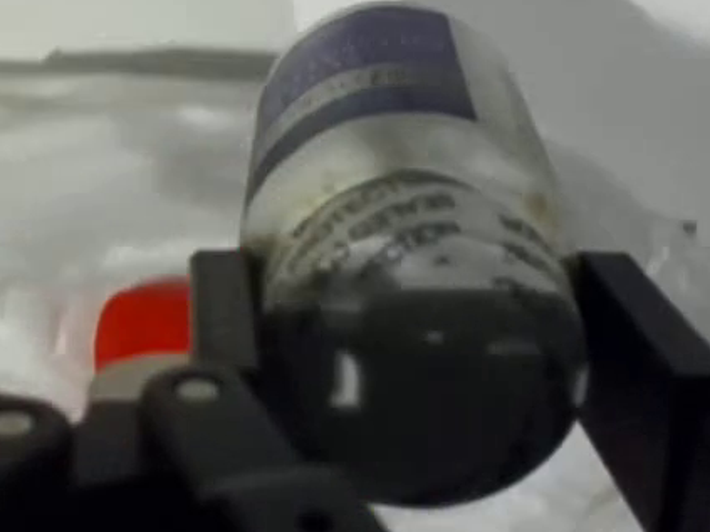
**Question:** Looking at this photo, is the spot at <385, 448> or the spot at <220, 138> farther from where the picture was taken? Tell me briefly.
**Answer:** The spot at <220, 138>, it's more distant.

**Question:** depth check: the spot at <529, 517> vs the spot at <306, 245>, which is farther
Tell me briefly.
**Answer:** I think the spot at <529, 517>.

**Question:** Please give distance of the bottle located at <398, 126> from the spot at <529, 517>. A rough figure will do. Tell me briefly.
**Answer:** Approximately 226 millimeters.

